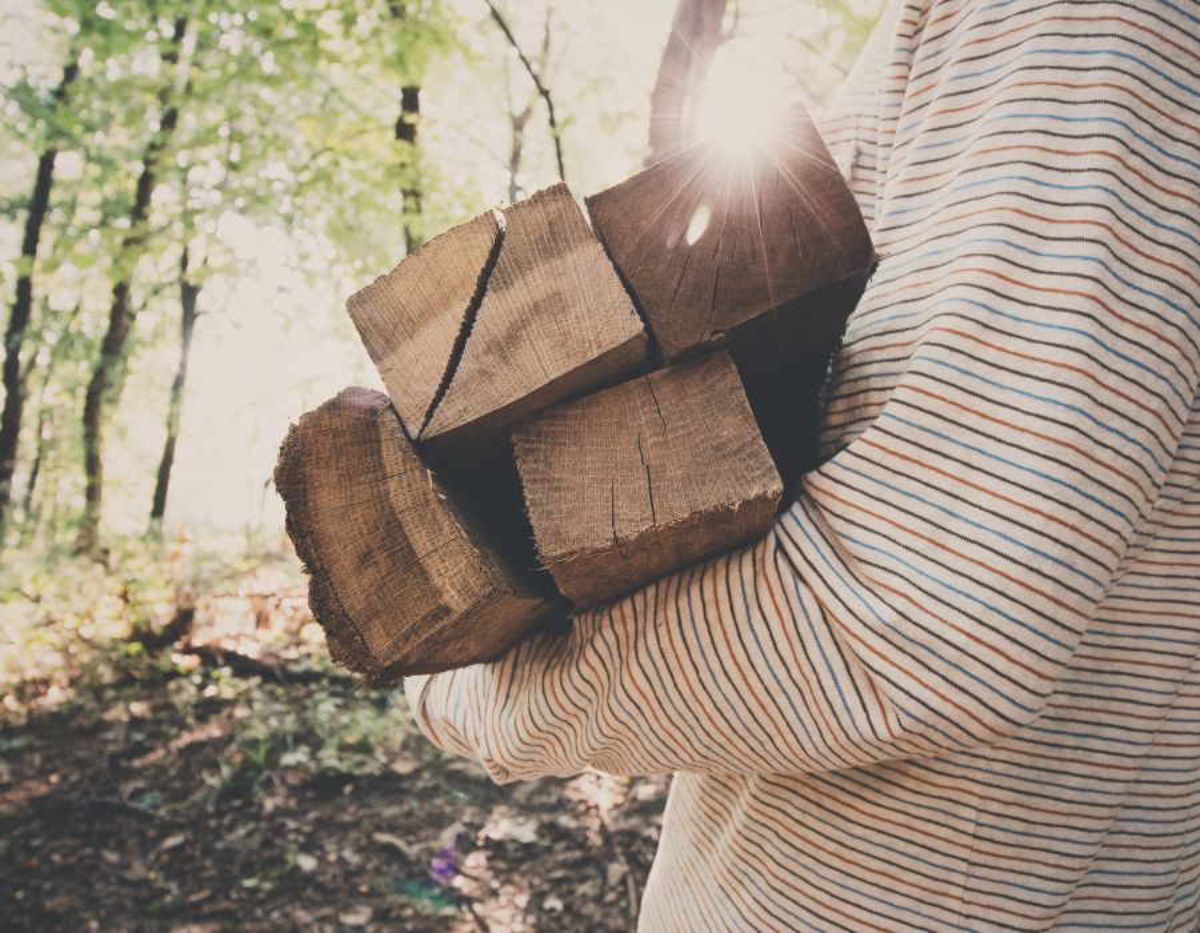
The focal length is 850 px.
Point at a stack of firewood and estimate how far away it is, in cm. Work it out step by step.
Position in the image: (576, 403)
Edge pixels: (312, 607), (848, 191)
Apparent size = sqrt((848 - 312)^2 + (607 - 191)^2) = 678 px
Real size: about 31.1 cm
Depth = focal length * real size / apparent size = 850 * 31.1 / 678 = 39.0 cm
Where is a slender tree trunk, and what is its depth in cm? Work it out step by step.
Position in the image: (123, 308)
Edge pixels: (79, 548), (179, 20)
Apparent size = sqrt((179 - 79)^2 + (548 - 20)^2) = 537 px
Real size: about 274.6 cm
Depth = focal length * real size / apparent size = 850 * 274.6 / 537 = 434.7 cm
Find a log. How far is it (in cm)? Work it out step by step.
Position in the image: (747, 265)
Edge pixels: (696, 145), (814, 460)
Apparent size = sqrt((814 - 696)^2 + (460 - 145)^2) = 336 px
Real size: about 15.2 cm
Depth = focal length * real size / apparent size = 850 * 15.2 / 336 = 38.5 cm
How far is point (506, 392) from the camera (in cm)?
37.9
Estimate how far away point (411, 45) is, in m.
1.957
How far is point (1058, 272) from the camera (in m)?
0.328
